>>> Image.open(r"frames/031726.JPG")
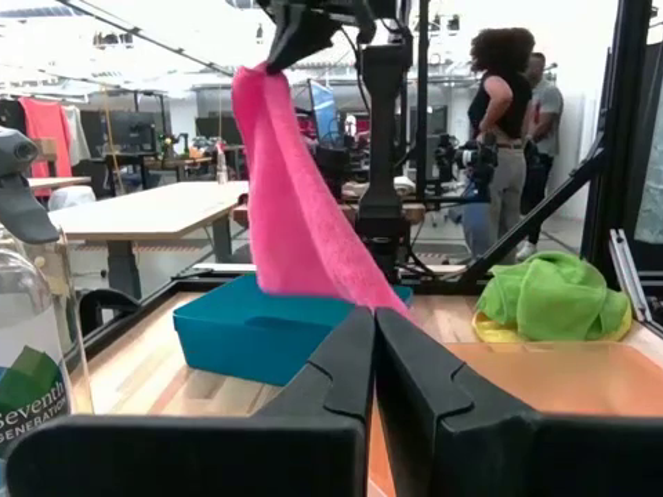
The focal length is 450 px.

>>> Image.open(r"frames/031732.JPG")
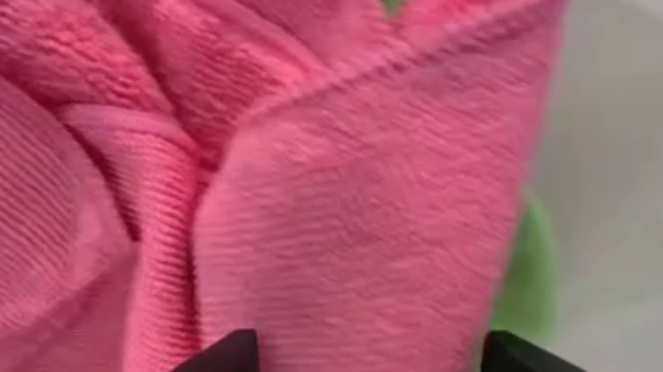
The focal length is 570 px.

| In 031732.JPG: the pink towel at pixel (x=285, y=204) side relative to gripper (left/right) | Left |
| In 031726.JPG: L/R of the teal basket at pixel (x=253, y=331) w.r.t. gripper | Left |
